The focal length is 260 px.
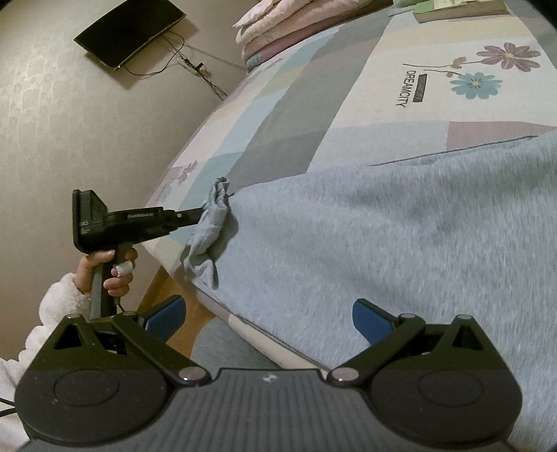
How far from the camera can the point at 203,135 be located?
3.050 feet

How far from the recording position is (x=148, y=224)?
31.7cm

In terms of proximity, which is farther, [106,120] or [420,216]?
[106,120]

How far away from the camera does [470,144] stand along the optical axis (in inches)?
7.03

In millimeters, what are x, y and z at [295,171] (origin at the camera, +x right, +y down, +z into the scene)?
(35, -94, 347)

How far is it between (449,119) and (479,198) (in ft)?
0.401

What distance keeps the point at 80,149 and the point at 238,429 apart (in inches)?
71.10

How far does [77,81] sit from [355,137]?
6.070 ft

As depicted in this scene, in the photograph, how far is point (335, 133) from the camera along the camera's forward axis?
1.087 feet

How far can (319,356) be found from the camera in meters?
0.182

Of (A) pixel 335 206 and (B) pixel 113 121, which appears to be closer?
(A) pixel 335 206

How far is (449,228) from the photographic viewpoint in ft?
0.520

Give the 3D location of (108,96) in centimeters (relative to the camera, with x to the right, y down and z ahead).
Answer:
(-107.2, -95.0, 126.9)

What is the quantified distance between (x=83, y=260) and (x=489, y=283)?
443 mm

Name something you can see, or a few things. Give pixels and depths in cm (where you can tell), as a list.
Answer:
- light blue fleece garment (383, 243): 19.5 cm
- dark screen (128, 33)
- bed (313, 114): 40.5 cm

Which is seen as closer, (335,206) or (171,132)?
(335,206)

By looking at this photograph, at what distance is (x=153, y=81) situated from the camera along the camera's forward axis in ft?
4.662

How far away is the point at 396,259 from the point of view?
180 millimetres
